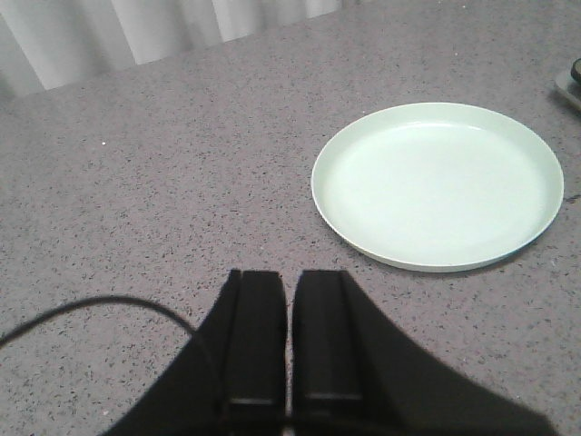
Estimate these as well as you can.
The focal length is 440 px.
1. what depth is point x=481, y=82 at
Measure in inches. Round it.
18
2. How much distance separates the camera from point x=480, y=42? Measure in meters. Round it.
0.51
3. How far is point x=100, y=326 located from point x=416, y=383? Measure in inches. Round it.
12
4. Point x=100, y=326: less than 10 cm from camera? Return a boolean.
False
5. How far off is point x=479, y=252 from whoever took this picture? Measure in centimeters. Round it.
31
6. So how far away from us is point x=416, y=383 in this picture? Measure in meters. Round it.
0.07
